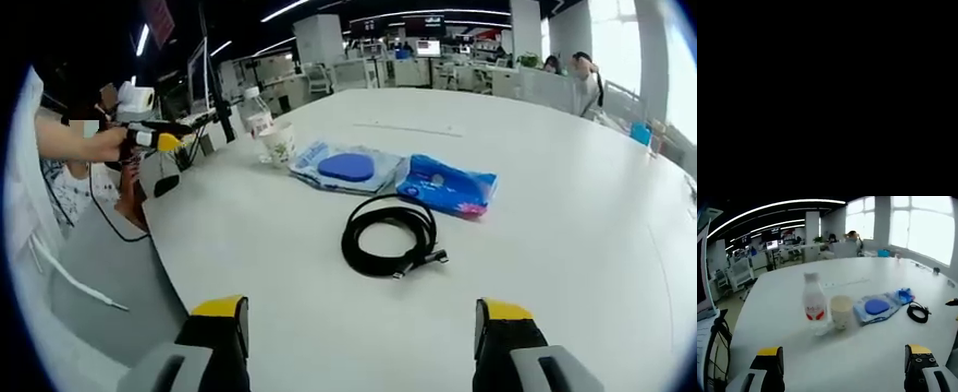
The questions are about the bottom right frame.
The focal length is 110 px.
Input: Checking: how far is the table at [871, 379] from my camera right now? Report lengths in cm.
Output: Depth: 16.3cm.
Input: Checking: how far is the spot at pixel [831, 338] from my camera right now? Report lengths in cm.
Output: Depth: 27.8cm.
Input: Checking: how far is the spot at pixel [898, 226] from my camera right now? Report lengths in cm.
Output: Depth: 185.3cm.
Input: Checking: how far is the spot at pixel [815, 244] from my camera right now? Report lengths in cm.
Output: Depth: 300.8cm.
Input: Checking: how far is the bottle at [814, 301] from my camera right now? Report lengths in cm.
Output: Depth: 23.2cm.
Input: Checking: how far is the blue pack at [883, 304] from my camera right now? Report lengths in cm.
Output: Depth: 37.4cm.
